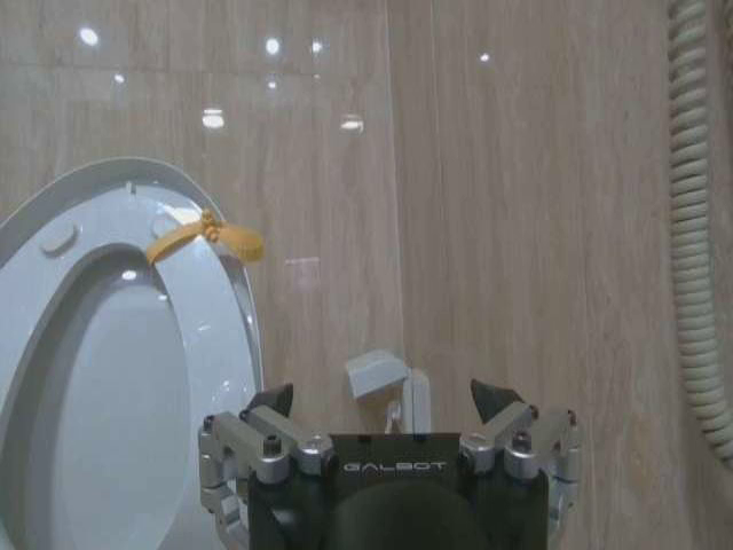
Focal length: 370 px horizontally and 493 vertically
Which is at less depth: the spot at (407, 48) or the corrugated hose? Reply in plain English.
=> The corrugated hose, I think.
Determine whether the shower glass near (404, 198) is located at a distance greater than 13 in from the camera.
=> The camera can't see the shower glass from here.
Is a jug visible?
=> no
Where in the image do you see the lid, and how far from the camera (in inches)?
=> (116, 391), 19.2 in
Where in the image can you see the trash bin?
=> No trash bin in view, so I can't say.
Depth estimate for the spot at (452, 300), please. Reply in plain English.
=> The camera is 25.4 in from the spot at (452, 300).
